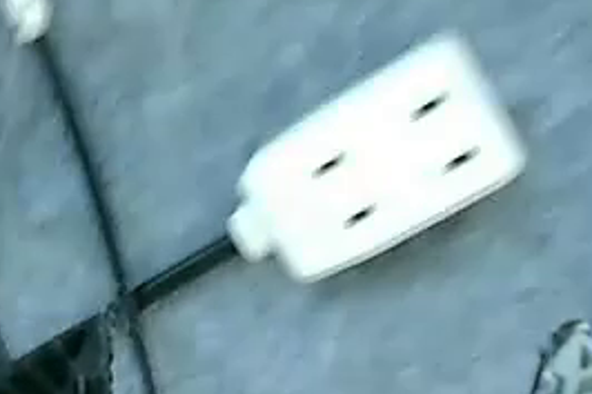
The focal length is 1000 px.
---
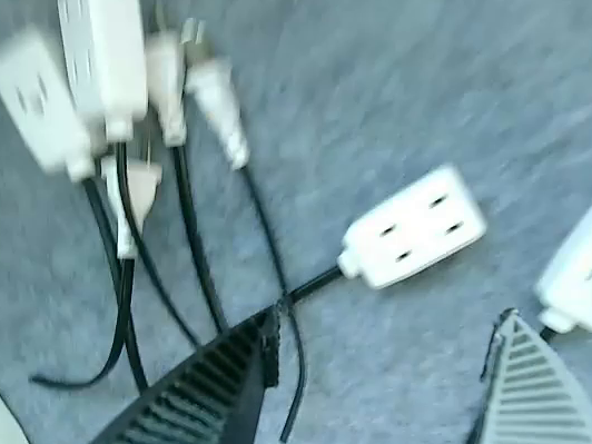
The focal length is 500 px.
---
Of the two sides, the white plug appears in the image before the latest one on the right.
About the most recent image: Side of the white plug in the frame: right.
